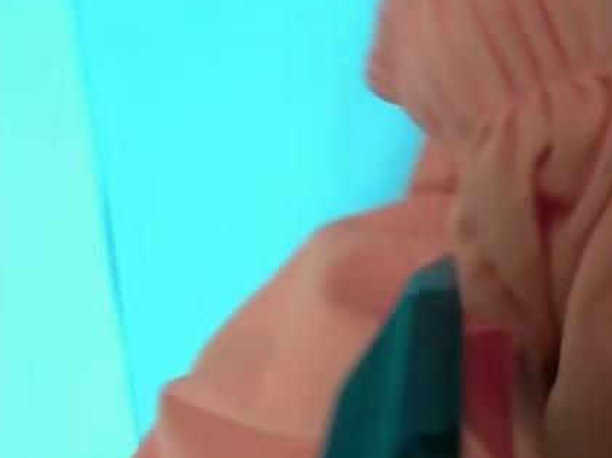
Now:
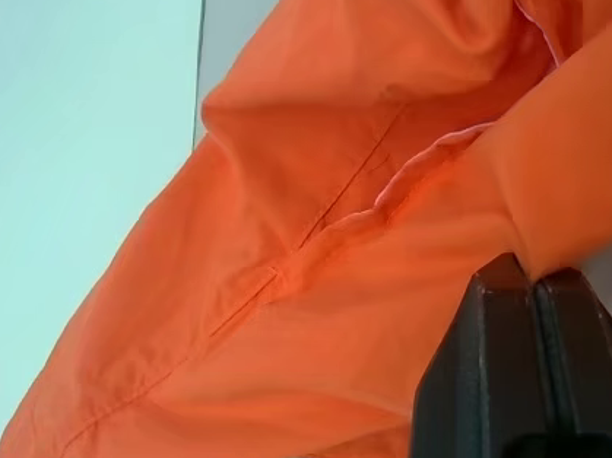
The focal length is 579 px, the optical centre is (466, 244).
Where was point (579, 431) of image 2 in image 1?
on the gripper
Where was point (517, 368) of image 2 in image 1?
on the gripper
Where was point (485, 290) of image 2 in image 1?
on the gripper
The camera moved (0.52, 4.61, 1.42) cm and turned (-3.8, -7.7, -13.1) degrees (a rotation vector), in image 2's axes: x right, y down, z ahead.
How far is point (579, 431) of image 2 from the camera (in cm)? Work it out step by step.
Same point in image 1: it moves with the camera, so can't triangulate
Estimated depth ≈ 6.0 cm
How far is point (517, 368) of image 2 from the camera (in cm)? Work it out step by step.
Same point in image 1: it moves with the camera, so can't triangulate
Estimated depth ≈ 6.5 cm
